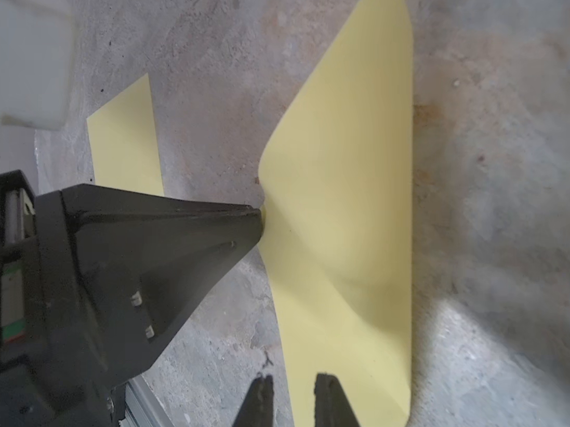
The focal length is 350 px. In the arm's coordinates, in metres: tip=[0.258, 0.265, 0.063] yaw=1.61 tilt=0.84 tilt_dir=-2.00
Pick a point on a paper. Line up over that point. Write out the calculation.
Paper: at (365, 334)
Spot straight below the gripper: (390, 325)
Offset right in the image ≈ -0.011 m
Offset up in the image ≈ -0.008 m
Image right, in the arm's axes = (cos(yaw), sin(yaw)) = (cos(1.61), sin(1.61)) = (-0.039, 0.999)
Image up, in the arm's axes = (-sin(yaw), cos(yaw)) = (-0.999, -0.039)
Move = offset right · image right + offset up · image up = -0.011 · (-0.039, 0.999) + (-0.008) · (-0.999, -0.039) = (0.008, -0.011) m
New position = tip + move = (0.258, 0.265) + (0.008, -0.011) = (0.266, 0.254) m
Distance to move = √(0.008² + (-0.011)²) = 0.014 m
Lined up before the move (within 0.02 m)? 0.014 < 0.02, so yes
